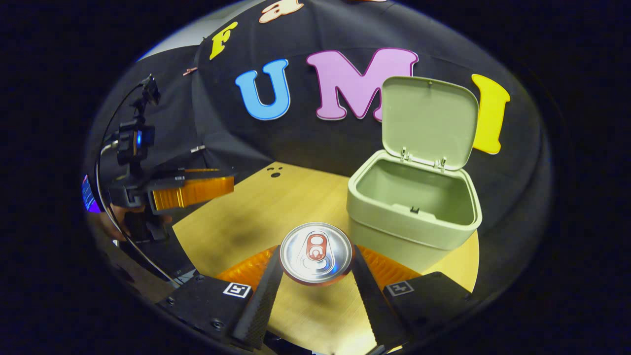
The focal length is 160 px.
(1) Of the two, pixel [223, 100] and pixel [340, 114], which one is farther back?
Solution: pixel [223, 100]
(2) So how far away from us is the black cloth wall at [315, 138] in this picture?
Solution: 62.8 cm
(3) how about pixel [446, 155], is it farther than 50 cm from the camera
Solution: no
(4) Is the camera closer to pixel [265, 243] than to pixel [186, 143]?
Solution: yes
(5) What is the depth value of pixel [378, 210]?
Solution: 16.7 cm
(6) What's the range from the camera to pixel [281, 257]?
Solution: 11.5 cm
